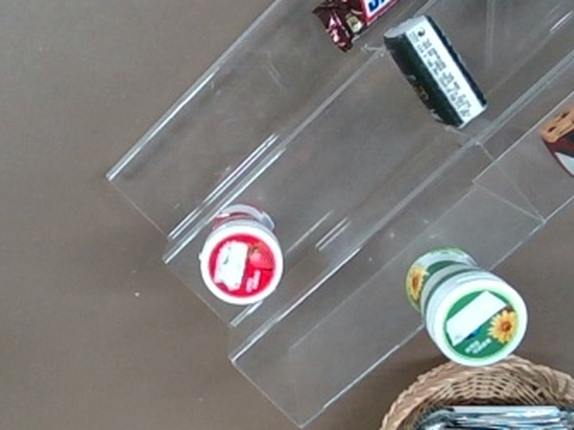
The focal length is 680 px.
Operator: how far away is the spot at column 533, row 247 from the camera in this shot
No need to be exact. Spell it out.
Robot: sixty centimetres
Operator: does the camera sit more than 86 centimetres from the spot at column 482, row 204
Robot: no
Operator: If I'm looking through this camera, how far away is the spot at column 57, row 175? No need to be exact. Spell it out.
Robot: fifty-seven centimetres
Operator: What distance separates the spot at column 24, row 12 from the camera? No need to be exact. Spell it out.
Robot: fifty-four centimetres
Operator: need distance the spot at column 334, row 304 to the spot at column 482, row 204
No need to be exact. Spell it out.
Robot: fourteen centimetres
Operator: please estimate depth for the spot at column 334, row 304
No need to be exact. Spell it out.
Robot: fifty-five centimetres
